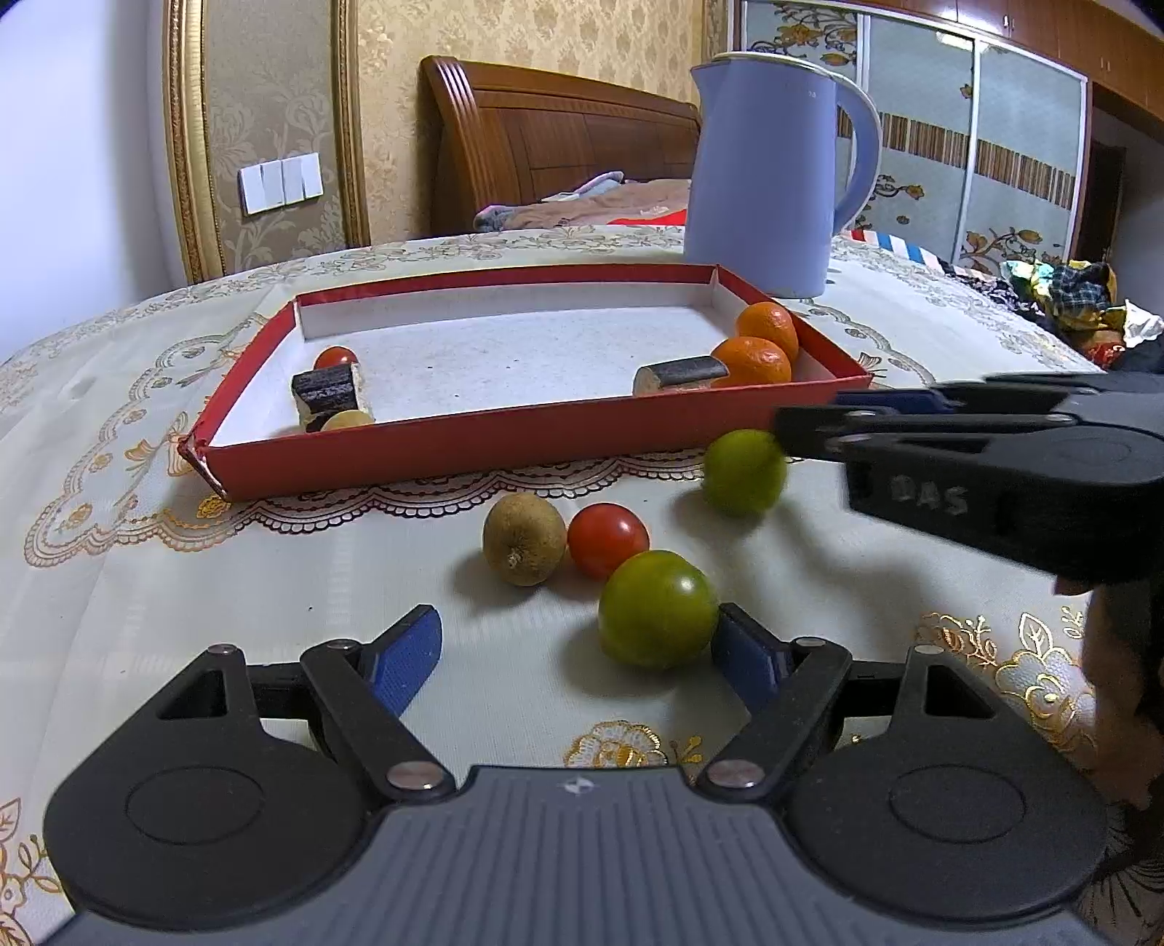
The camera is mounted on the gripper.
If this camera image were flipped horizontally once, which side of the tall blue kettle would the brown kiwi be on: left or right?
Right
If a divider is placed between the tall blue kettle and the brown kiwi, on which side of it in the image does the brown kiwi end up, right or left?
Left
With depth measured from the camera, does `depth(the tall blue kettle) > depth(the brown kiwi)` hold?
Yes
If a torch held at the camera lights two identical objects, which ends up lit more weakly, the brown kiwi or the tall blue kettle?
The tall blue kettle
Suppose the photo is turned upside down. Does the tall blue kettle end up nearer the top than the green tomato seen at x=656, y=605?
No
